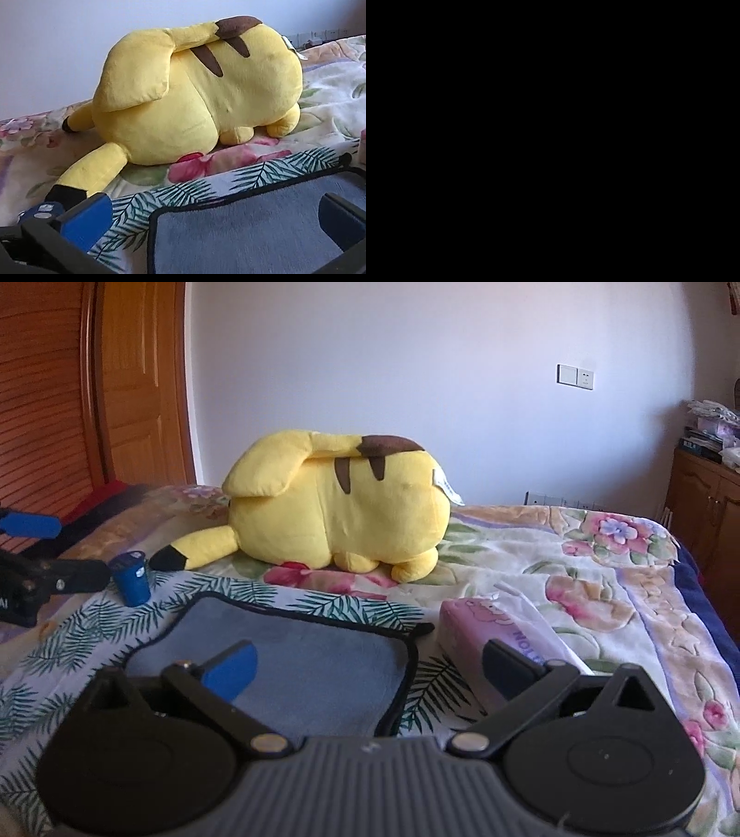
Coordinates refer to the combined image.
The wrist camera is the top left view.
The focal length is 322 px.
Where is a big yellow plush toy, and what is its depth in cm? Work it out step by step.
Position in the image: (201, 90)
Opposite edges: (141, 30), (183, 156)
Size in the image = sqrt((183 - 141)^2 + (156 - 30)^2) = 133 px
Real size ≈ 22.9 cm
Distance = focal length * real size / size in the image = 322 * 22.9 / 133 = 55.4 cm
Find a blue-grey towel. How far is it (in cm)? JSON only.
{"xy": [258, 228], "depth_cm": 36.9}
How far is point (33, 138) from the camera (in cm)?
68.9
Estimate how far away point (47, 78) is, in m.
1.498
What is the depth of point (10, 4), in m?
1.274
